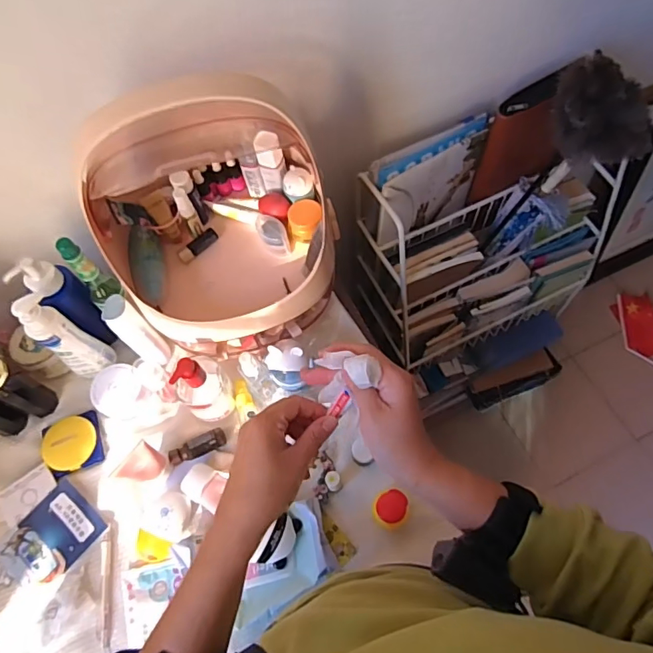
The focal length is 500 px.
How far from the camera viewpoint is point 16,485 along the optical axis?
71.2 centimetres

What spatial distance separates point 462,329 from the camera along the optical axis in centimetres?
109.1

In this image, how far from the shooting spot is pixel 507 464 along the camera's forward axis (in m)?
1.436

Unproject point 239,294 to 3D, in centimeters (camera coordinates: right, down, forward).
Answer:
(-12.5, -4.7, 71.5)

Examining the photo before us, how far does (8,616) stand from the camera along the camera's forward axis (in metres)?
0.651

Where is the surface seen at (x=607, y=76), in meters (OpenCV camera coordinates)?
(0.401, -0.357, 0.707)

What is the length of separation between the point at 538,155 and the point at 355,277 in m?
0.481

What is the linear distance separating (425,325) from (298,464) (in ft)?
2.324

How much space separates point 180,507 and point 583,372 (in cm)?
128.0

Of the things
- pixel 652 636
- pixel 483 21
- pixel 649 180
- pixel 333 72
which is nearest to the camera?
pixel 652 636

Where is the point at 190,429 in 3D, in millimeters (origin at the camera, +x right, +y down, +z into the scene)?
(-204, 155, 741)

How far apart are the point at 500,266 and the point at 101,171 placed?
2.694ft

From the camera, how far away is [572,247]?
42.66 inches

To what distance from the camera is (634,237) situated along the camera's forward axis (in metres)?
1.547

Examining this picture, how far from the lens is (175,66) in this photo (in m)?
0.617

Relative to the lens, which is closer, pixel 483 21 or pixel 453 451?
pixel 483 21

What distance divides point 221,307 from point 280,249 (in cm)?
11.7

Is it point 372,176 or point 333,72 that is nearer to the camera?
point 333,72

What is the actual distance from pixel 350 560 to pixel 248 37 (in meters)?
0.696

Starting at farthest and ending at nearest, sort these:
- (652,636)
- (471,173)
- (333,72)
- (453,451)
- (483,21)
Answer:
(453,451)
(471,173)
(483,21)
(333,72)
(652,636)

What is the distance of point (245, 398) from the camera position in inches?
29.11

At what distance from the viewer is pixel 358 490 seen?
68.1 centimetres

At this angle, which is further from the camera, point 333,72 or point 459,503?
point 333,72
